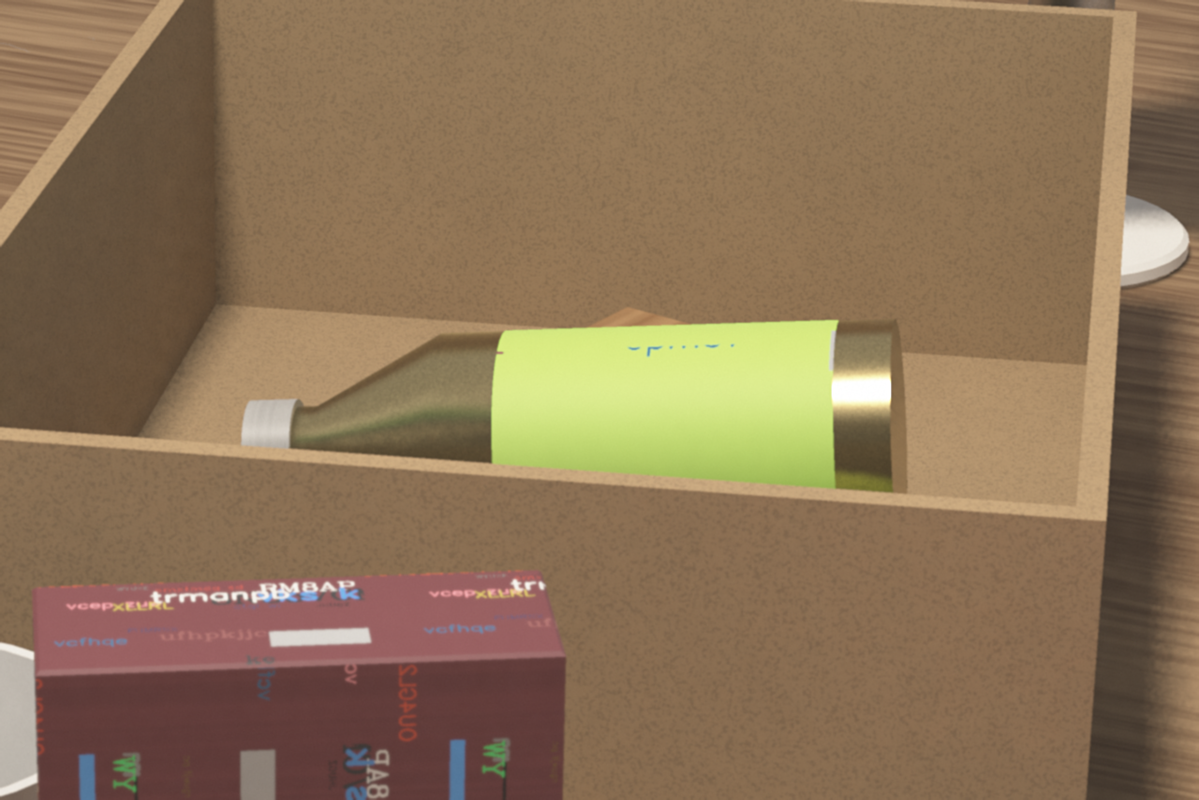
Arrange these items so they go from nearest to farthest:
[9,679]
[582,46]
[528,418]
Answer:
[9,679]
[528,418]
[582,46]

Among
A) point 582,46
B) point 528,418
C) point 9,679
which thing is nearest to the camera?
point 9,679

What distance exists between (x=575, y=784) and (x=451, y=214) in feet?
1.325

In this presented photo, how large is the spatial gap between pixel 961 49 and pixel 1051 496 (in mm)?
155

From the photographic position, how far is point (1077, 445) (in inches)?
53.44

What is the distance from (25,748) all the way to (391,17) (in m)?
0.444

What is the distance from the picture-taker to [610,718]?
1049mm

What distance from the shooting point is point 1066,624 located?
102.4cm

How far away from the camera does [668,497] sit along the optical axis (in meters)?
1.025

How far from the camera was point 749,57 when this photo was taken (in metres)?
1.395

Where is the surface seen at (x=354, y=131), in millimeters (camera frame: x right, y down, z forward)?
(-79, -86, 1422)

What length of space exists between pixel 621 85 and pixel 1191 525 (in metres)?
0.237

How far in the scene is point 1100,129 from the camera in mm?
1389

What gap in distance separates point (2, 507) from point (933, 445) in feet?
1.286

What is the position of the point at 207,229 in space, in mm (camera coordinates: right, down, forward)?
(-127, -55, 1429)

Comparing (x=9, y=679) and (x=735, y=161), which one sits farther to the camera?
(x=735, y=161)

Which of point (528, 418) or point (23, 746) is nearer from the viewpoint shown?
point (23, 746)

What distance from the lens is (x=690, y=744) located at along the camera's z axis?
41.27 inches

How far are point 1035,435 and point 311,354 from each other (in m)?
0.233

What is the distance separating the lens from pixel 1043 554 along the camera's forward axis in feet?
3.341

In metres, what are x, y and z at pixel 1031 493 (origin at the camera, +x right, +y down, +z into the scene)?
(0.129, 0.028, 1.322)

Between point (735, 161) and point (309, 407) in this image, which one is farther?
point (735, 161)

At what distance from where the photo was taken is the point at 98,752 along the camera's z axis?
2.693 ft
